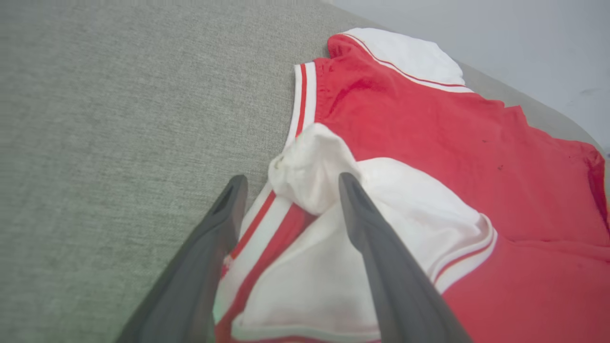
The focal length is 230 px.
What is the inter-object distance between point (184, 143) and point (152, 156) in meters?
0.02

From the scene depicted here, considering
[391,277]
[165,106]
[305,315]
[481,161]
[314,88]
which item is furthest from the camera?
[481,161]

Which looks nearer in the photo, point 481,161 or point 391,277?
point 391,277

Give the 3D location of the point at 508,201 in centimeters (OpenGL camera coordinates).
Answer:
(17.1, -3.3, -18.9)

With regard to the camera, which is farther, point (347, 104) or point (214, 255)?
point (347, 104)

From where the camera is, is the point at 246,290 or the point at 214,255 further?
the point at 246,290

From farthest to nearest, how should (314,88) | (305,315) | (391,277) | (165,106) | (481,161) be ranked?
(481,161) > (314,88) > (165,106) > (305,315) > (391,277)

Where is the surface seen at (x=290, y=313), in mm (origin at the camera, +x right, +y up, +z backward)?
(-6, -67, -102)

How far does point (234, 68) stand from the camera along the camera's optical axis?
0.548 feet

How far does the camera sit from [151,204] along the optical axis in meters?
0.11

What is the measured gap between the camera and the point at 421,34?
0.49 meters

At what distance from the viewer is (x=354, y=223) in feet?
0.28

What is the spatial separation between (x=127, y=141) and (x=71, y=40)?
86 mm

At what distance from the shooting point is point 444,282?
0.12m

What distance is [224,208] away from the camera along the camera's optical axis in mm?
84

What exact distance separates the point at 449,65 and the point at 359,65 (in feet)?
0.49

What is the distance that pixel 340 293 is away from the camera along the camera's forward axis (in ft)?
0.34

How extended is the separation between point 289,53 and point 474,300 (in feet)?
0.71

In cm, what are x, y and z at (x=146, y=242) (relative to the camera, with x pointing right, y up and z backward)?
(-6.8, -3.5, -10.0)

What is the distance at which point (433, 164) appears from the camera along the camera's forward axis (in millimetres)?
175

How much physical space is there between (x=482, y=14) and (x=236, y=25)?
20.63 inches

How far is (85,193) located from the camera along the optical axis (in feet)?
0.33

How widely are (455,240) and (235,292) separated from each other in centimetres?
12.4
